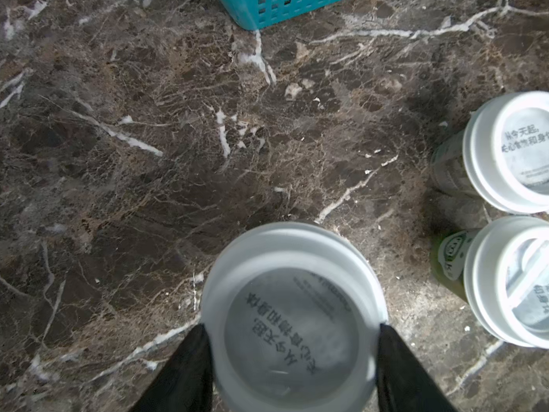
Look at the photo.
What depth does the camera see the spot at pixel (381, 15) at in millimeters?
about 224 mm

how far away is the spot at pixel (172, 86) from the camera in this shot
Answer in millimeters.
about 231 mm

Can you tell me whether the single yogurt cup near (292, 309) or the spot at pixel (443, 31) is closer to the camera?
the single yogurt cup near (292, 309)

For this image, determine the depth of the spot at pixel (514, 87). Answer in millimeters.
about 217 mm

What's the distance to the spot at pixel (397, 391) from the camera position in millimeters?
about 71 mm

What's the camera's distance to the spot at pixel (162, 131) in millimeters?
about 230 mm

